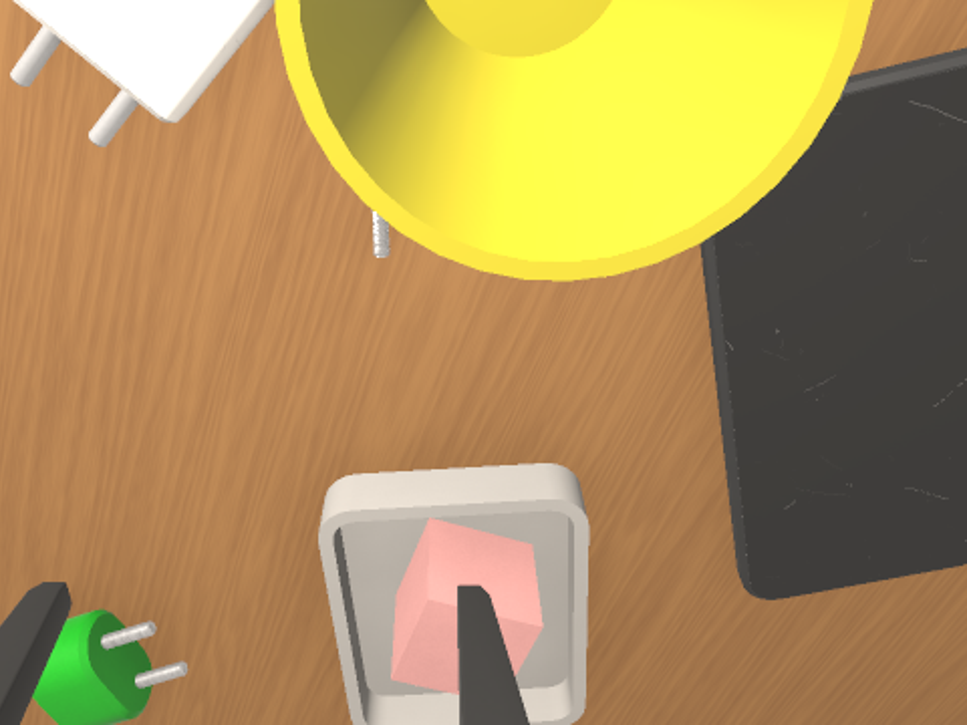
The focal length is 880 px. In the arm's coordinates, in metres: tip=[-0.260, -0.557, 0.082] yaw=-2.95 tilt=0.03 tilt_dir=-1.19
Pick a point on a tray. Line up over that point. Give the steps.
Tray: at (389, 550)
Where the gripper would land: (351, 229)
Offset right in the picture ≈ 0.009 m
Offset up in the picture ≈ -0.101 m
Picture right, in the arm's axes = (cos(yaw), sin(yaw)) = (cos(-2.95), sin(-2.95)) = (-0.982, -0.190)
Picture up, in the arm's axes = (-sin(yaw), cos(yaw)) = (0.190, -0.982)
Move = offset right × picture right + offset up × picture up = 0.009 × (-0.982, -0.190) + (-0.101) × (0.190, -0.982) = (-0.028, 0.097) m
New position = tip + move = (-0.260, -0.557) + (-0.028, 0.097) = (-0.288, -0.460) m
Distance to move = √((-0.028)² + 0.097²) = 0.101 m
Lined up already (within 0.02 m)? 0.101 ≥ 0.02, so no
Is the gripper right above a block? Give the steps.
Block: at (436, 601)
Where the gripper would land: (351, 229)
Offset right in the picture ≈ 0.023 m
Offset up in the picture ≈ -0.088 m
Picture right, in the arm's axes = (cos(yaw), sin(yaw)) = (cos(-2.95), sin(-2.95)) = (-0.982, -0.190)
Picture up, in the arm's axes = (-sin(yaw), cos(yaw)) = (0.190, -0.982)
Move = offset right × picture right + offset up × picture up = 0.023 × (-0.982, -0.190) + (-0.088) × (0.190, -0.982) = (-0.039, 0.082) m
New position = tip + move = (-0.260, -0.557) + (-0.039, 0.082) = (-0.299, -0.475) m
Distance to move = √((-0.039)² + 0.082²) = 0.091 m
Lined up (within 0.02 m)? 0.091 ≥ 0.02, so no
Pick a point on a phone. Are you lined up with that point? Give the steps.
Phone: at (875, 331)
Where the gripper would land: (351, 229)
Offset right in the picture ≈ 0.133 m
Offset up in the picture ≈ -0.020 m
Picture right, in the arm's axes = (cos(yaw), sin(yaw)) = (cos(-2.95), sin(-2.95)) = (-0.982, -0.190)
Picture up, in the arm's axes = (-sin(yaw), cos(yaw)) = (0.190, -0.982)
Move = offset right × picture right + offset up × picture up = 0.133 × (-0.982, -0.190) + (-0.020) × (0.190, -0.982) = (-0.134, -0.006) m
New position = tip + move = (-0.260, -0.557) + (-0.134, -0.006) = (-0.394, -0.563) m
Distance to move = √((-0.134)² + (-0.006)²) = 0.134 m
Lined up (within 0.02 m)? 0.134 ≥ 0.02, so no
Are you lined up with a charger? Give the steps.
Charger: at (99, 671)
Where the gripper would land: (351, 229)
Offset right in the picture ≈ -0.077 m
Offset up in the picture ≈ -0.133 m
Picture right, in the arm's axes = (cos(yaw), sin(yaw)) = (cos(-2.95), sin(-2.95)) = (-0.982, -0.190)
Picture up, in the arm's axes = (-sin(yaw), cos(yaw)) = (0.190, -0.982)
Move = offset right × picture right + offset up × picture up = -0.077 × (-0.982, -0.190) + (-0.133) × (0.190, -0.982) = (0.050, 0.145) m
New position = tip + move = (-0.260, -0.557) + (0.050, 0.145) = (-0.210, -0.412) m
Distance to move = √(0.050² + 0.145²) = 0.153 m
Lined up (within 0.02 m)? 0.153 ≥ 0.02, so no
